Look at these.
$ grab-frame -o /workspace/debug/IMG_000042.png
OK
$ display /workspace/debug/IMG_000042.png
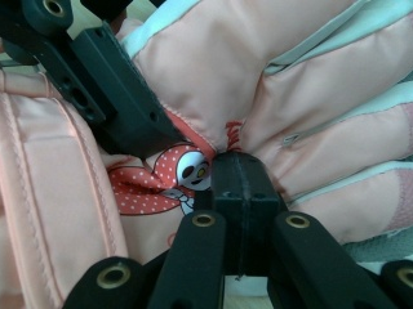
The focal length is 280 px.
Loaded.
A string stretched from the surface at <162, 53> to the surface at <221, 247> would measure 3 in.
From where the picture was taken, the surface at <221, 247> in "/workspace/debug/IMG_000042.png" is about 2 in away.
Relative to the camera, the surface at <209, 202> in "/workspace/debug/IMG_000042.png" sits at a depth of 3 in.
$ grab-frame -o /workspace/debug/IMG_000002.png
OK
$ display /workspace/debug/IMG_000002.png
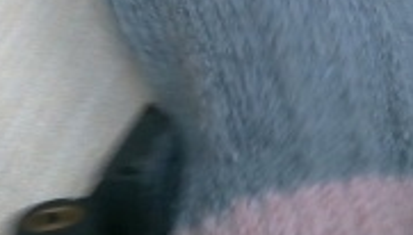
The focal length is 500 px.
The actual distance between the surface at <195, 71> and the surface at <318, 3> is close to 1 in.
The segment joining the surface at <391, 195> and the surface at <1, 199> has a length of 3 in.
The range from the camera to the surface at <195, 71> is 3 in.
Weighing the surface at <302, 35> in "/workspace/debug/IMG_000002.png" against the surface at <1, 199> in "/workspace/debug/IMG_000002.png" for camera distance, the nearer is the surface at <302, 35> in "/workspace/debug/IMG_000002.png".
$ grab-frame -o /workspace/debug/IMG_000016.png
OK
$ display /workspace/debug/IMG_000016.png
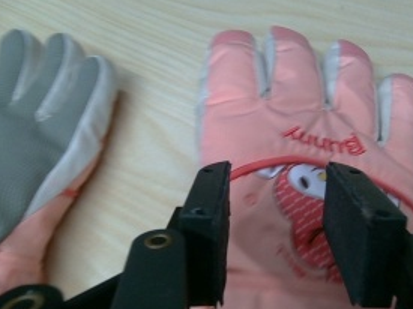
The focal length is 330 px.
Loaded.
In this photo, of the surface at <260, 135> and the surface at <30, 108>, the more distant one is the surface at <30, 108>.
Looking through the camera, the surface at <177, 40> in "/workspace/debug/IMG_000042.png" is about 4 in away.
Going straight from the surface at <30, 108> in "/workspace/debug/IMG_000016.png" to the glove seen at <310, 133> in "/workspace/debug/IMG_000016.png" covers 6 in.
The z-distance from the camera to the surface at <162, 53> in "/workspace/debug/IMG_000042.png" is 4 in.
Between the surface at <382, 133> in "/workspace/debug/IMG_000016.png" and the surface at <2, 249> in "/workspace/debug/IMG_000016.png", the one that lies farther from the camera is the surface at <2, 249> in "/workspace/debug/IMG_000016.png".
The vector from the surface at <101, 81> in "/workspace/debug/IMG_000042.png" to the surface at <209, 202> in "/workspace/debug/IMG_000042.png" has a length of 2 in.
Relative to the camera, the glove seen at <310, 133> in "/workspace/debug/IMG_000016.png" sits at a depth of 5 in.
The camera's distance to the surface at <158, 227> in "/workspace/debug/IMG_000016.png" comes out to 7 in.
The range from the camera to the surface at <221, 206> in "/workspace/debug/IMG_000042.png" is 3 in.
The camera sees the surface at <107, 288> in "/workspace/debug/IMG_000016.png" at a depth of 3 in.
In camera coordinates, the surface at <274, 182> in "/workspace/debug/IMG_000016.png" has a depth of 5 in.
